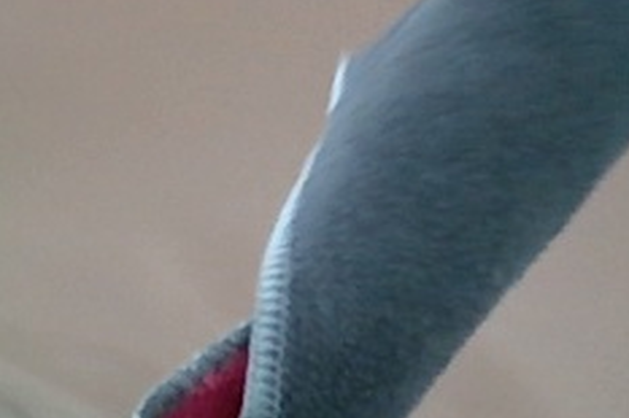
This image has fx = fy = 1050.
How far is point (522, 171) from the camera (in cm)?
20.1
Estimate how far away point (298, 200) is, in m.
0.190
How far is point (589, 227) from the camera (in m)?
0.539
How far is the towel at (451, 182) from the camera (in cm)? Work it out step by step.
Actual size ~ 5.6 cm
Opposite edges: (332, 84), (539, 254)
Size in the image = sqrt((539 - 332)**2 + (254 - 84)**2) = 268 px
Distance = focal length * actual size / size in the image = 1050 * 5.6 / 268 = 21.9 cm
